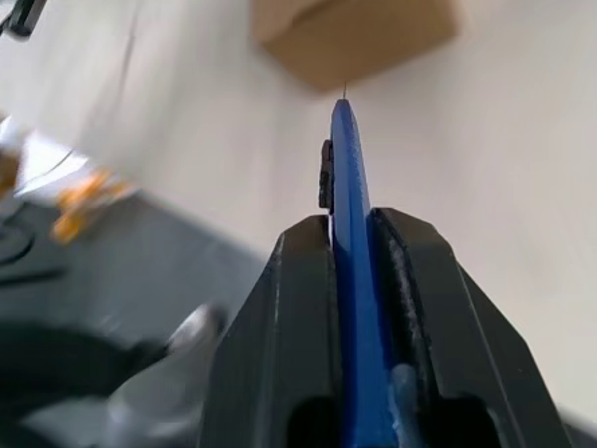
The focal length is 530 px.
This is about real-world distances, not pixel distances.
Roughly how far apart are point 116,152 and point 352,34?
0.809ft

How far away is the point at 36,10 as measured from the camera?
31.0 cm

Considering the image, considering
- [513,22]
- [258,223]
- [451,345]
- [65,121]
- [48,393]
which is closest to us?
[451,345]

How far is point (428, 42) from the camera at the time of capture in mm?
261

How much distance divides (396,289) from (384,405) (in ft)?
0.05

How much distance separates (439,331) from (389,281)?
0.042 ft

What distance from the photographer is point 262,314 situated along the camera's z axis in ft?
0.22

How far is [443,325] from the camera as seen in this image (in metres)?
0.06

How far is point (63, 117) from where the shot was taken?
499 millimetres

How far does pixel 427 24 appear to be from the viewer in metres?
0.25

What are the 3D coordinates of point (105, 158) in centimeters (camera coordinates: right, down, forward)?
(-15.7, -5.4, 43.5)

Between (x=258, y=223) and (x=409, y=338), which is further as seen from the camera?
(x=258, y=223)

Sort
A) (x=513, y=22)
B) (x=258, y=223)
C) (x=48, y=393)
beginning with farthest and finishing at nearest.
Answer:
(x=48, y=393) > (x=258, y=223) > (x=513, y=22)

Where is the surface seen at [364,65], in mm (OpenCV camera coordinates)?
(36, -86, 279)

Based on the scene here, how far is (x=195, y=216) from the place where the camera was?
0.35m

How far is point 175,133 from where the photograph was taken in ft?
1.27

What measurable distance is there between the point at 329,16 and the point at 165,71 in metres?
0.21

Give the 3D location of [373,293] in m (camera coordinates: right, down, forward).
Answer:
(0.010, 0.009, 0.071)

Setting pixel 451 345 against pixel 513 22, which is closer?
pixel 451 345

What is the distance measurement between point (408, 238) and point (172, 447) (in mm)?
463

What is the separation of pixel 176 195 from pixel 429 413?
0.32 meters

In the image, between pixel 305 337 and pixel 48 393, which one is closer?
pixel 305 337

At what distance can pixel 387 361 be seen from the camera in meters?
0.06
